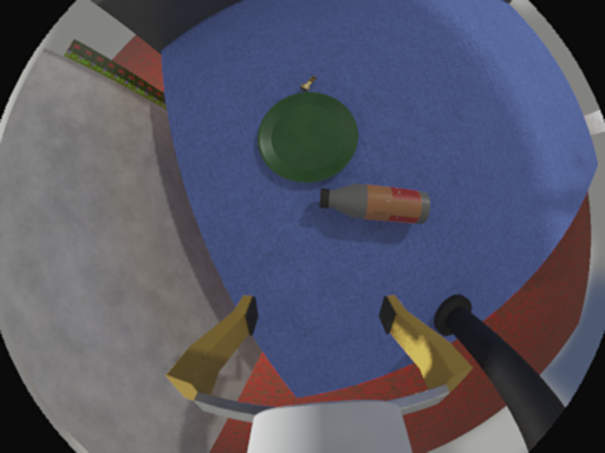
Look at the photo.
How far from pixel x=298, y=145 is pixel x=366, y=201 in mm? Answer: 150 mm
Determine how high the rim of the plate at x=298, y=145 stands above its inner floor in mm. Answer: 9 mm
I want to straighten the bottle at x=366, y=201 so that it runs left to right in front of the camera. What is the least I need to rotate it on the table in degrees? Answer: 4°
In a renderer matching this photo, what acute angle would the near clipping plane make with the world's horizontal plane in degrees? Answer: 8°
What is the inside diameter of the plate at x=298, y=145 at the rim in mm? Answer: 165 mm
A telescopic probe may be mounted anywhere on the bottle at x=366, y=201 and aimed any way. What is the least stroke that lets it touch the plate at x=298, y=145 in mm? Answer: 17 mm
